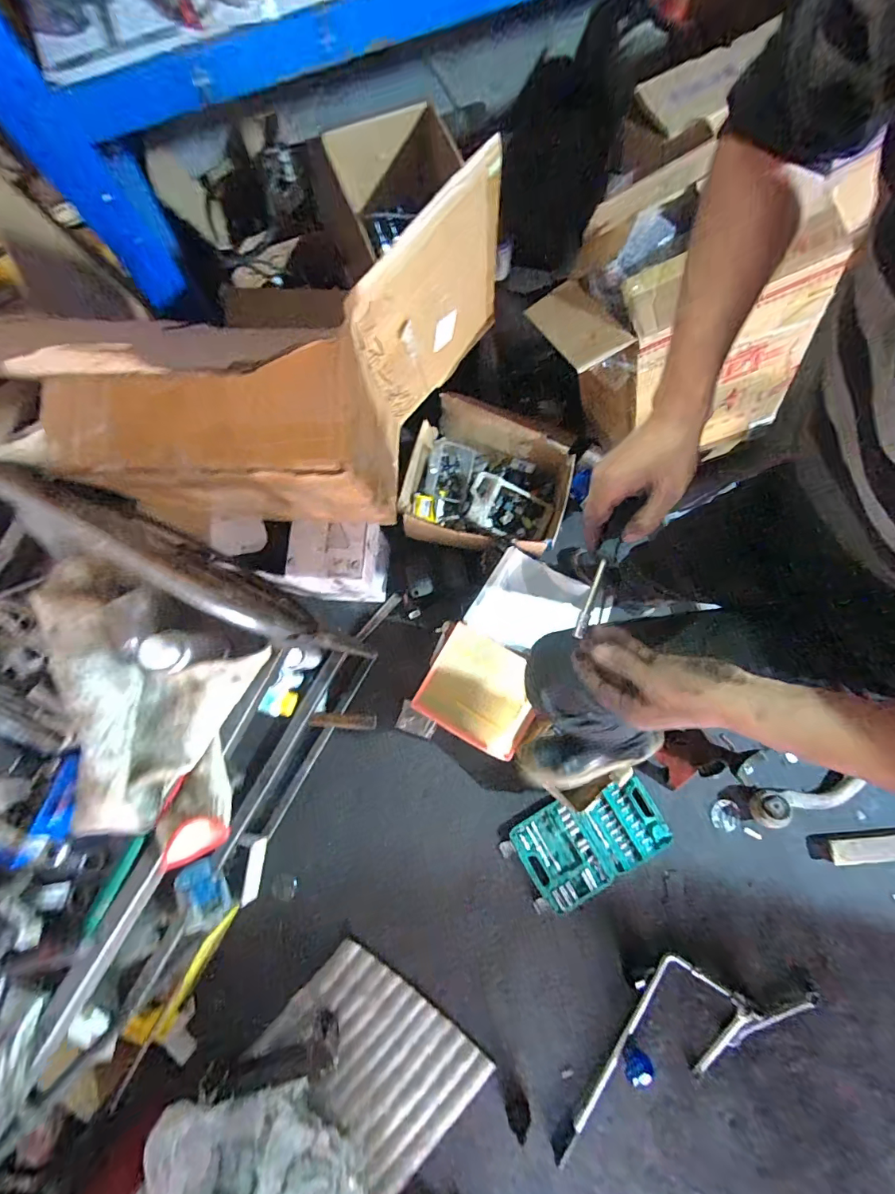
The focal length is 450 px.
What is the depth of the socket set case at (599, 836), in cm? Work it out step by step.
Opposite edges: (527, 877), (654, 801)
True span ≈ 40.5 cm
Span in pixels = √((654 - 527)² + (877 - 801)²) = 148 px
Distance from the camera = focal length × true span / span in pixels = 450 × 40.5 / 148 = 123.1 cm
